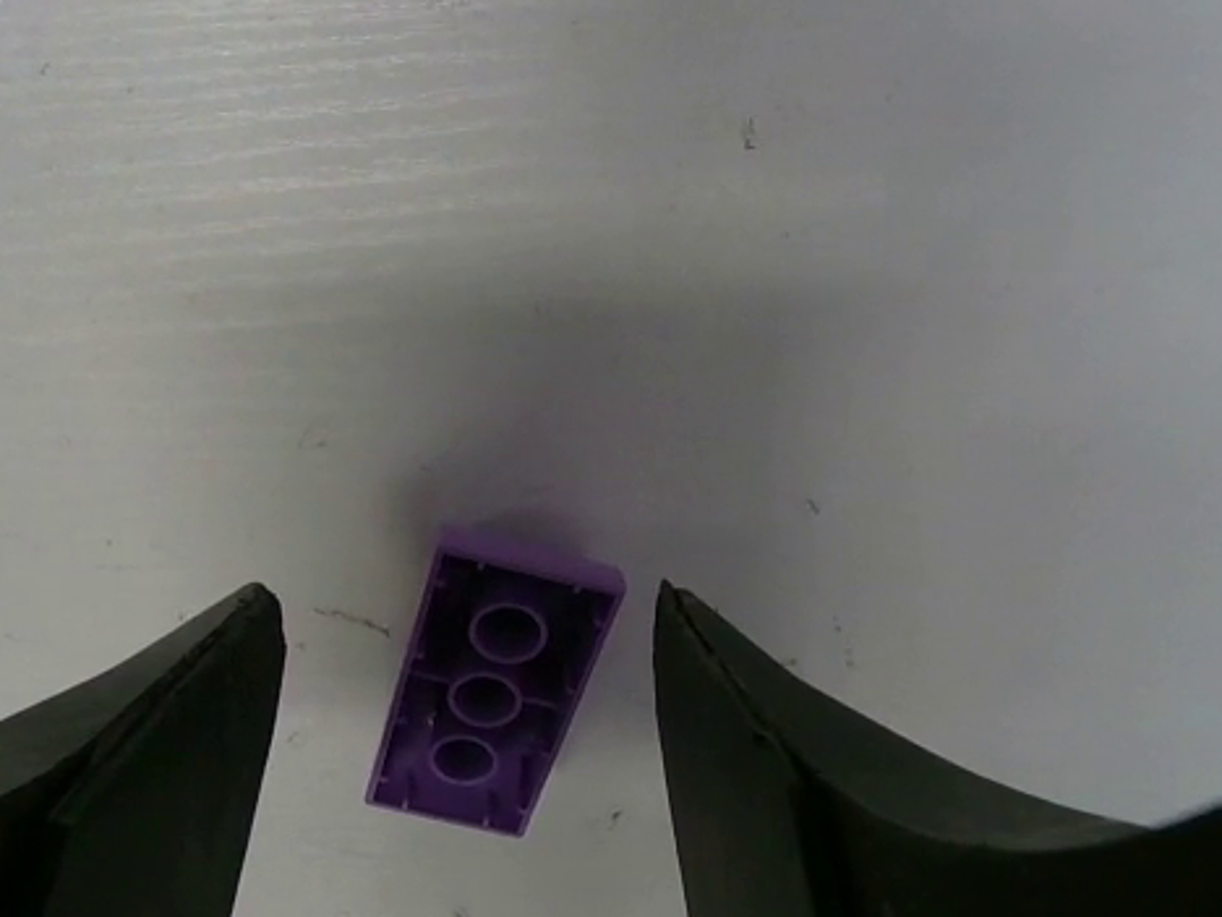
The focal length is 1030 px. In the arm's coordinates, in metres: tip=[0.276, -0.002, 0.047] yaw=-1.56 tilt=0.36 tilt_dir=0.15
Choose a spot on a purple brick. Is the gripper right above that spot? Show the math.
Purple brick: pixel (513, 623)
Spot straight below the gripper: (476, 543)
Gap right in the image ≈ 0.006 m
Gap up in the image ≈ -0.018 m
Image right, in the arm's axes = (cos(yaw), sin(yaw)) = (cos(-1.56), sin(-1.56)) = (0.011, -1.000)
Image up, in the arm's axes = (-sin(yaw), cos(yaw)) = (1.000, 0.011)
Move = gap right * image right + gap up * image up = 0.006 * (0.011, -1.000) + (-0.018) * (1.000, 0.011) = (-0.018, -0.006) m
Goal = tip + move = (0.276, -0.002) + (-0.018, -0.006) = (0.258, -0.008) m
Distance to move = sqrt((-0.018)^2 + (-0.006)^2) = 0.019 m
Lined up (within 0.02 m)? 0.019 < 0.02, so yes
